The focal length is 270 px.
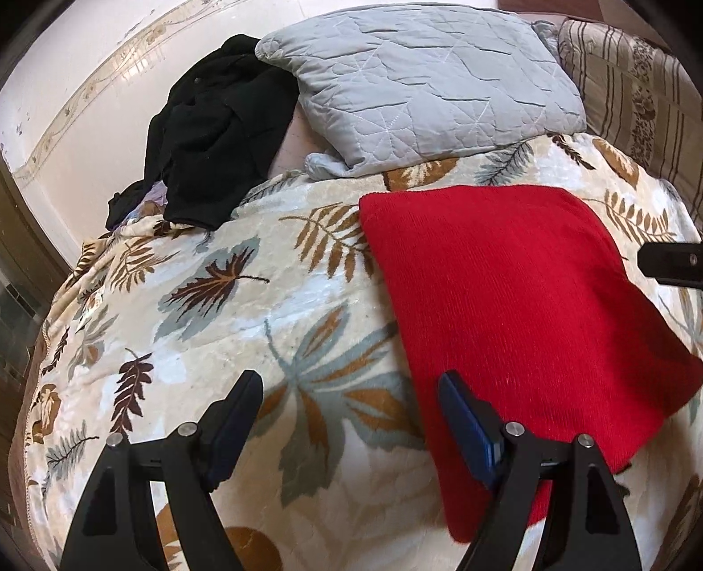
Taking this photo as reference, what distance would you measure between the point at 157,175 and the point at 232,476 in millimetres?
727

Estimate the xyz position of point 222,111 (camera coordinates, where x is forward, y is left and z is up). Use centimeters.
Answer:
(38.2, 23.1, 32.0)

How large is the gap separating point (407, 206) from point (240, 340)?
0.584 ft

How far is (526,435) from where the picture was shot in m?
0.061

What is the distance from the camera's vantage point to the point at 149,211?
0.443m

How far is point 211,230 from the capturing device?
14.96 inches

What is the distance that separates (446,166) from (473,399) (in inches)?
13.46

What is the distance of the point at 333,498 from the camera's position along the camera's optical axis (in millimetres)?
123

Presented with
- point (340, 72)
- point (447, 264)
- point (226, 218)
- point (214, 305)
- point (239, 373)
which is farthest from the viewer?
point (226, 218)

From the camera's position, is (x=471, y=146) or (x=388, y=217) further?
(x=471, y=146)

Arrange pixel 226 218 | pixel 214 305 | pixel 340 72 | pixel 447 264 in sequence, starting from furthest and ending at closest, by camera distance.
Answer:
1. pixel 226 218
2. pixel 340 72
3. pixel 214 305
4. pixel 447 264

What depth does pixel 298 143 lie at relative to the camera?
1.437 ft

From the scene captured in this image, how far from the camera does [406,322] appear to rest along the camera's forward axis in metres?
0.152

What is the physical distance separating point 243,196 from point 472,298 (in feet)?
1.318

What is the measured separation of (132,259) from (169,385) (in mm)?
319

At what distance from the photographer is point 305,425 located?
161mm

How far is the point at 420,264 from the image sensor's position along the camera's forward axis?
0.533 ft

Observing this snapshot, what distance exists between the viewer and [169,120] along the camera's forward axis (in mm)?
420

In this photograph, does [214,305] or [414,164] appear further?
[414,164]

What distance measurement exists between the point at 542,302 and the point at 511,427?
74mm

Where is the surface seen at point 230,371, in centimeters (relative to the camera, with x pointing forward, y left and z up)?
(19.8, 9.8, -6.9)

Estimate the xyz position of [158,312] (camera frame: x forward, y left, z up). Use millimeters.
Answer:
(270, 234, -30)

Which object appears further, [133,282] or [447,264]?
[133,282]
